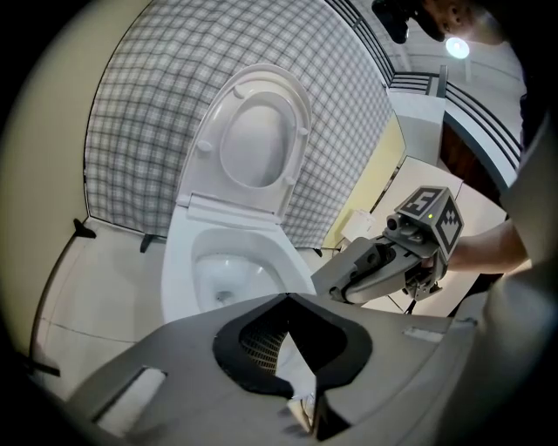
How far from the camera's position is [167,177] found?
49.8 cm

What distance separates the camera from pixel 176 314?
0.418 ft

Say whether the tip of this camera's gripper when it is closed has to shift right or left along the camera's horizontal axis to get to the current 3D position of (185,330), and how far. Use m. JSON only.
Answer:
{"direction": "left", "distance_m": 0.055}

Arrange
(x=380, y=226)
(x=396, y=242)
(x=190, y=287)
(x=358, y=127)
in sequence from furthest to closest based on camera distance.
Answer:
1. (x=380, y=226)
2. (x=358, y=127)
3. (x=190, y=287)
4. (x=396, y=242)

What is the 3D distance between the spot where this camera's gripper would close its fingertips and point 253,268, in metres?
0.395

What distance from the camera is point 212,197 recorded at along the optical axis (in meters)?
0.375

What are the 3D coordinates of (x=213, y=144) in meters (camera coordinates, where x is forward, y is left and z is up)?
(0.303, 0.185, 0.219)

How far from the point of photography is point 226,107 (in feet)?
0.907

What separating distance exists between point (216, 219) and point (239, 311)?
33.6 cm

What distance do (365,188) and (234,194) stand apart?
1410mm

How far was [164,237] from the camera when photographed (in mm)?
633

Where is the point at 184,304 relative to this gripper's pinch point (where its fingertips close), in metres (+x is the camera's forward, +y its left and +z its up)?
(0.037, 0.146, -0.061)

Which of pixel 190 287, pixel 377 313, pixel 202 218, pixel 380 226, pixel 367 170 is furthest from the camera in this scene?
pixel 380 226

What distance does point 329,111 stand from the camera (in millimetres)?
642

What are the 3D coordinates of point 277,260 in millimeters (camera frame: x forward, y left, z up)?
(418, 11, -115)

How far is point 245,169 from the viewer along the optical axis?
1.422ft

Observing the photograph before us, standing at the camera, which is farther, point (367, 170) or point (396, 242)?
point (367, 170)

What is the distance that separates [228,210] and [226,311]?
0.367 m

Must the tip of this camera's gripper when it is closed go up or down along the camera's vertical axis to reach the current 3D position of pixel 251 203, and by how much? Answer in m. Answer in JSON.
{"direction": "up", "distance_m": 0.128}

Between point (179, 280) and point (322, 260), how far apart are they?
4.509 feet

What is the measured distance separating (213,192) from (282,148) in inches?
11.89

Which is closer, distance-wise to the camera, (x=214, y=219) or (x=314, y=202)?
(x=214, y=219)

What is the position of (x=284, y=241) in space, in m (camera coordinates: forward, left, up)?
(0.455, -0.012, -0.059)

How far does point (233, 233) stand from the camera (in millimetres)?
393

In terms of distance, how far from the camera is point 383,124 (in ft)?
2.861

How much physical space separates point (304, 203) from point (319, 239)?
21.22 inches

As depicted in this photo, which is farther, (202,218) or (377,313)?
(202,218)
